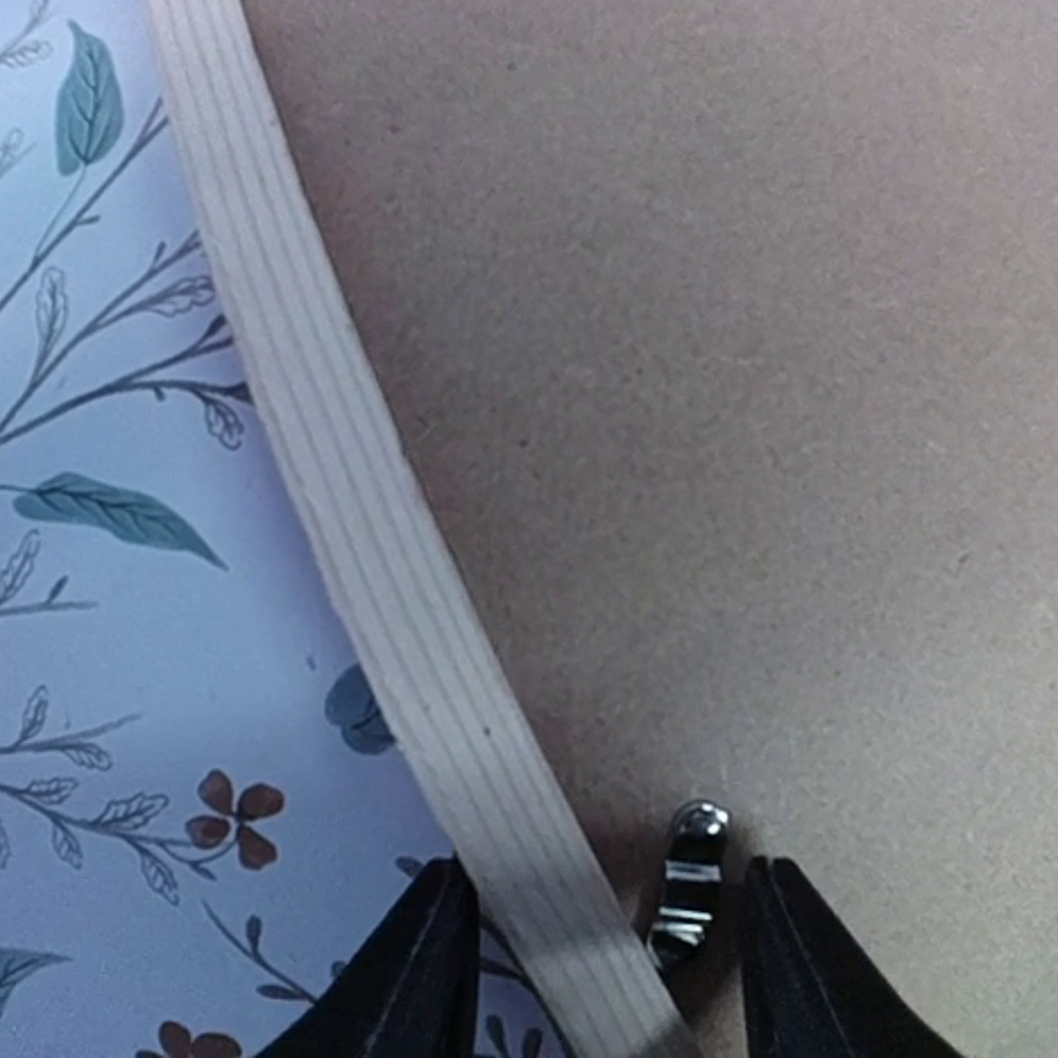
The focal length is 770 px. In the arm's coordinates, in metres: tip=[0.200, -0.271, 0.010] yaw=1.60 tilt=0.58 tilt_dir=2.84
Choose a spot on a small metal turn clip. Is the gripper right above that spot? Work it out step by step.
Small metal turn clip: pixel (701, 825)
Where the gripper would land: (609, 894)
Offset right in the picture ≈ 0.012 m
Offset up in the picture ≈ 0.010 m
Picture right, in the arm's axes = (cos(yaw), sin(yaw)) = (cos(1.60), sin(1.60)) = (-0.029, 1.000)
Picture up, in the arm's axes = (-sin(yaw), cos(yaw)) = (-1.000, -0.029)
Move = offset right × picture right + offset up × picture up = 0.012 × (-0.029, 1.000) + 0.010 × (-1.000, -0.029) = (-0.010, 0.012) m
Goal = tip + move = (0.200, -0.271) + (-0.010, 0.012) = (0.190, -0.259) m
Distance to move = √((-0.010)² + 0.012²) = 0.016 m
Lined up (within 0.02 m)? 0.016 < 0.02, so yes
